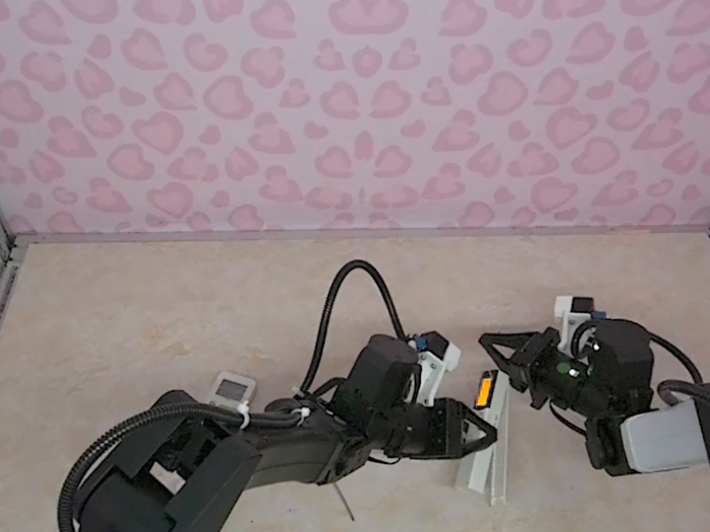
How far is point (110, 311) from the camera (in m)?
1.14
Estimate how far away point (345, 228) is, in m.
1.26
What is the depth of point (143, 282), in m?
1.18
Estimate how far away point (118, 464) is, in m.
0.56
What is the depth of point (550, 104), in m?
1.09
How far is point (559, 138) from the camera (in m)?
1.14
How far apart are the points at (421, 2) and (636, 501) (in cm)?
68.7
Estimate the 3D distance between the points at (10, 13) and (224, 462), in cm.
72.0
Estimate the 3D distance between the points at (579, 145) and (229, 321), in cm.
58.7
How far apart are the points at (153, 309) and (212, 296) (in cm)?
9.0
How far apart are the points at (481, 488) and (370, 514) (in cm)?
14.0
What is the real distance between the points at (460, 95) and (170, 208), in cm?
48.7
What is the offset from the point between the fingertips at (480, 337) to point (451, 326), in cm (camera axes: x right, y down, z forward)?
-1.6, -1.0, 12.4
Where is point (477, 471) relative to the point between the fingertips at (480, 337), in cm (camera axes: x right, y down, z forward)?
-2.4, 15.3, -10.0
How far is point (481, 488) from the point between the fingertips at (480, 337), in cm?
20.2
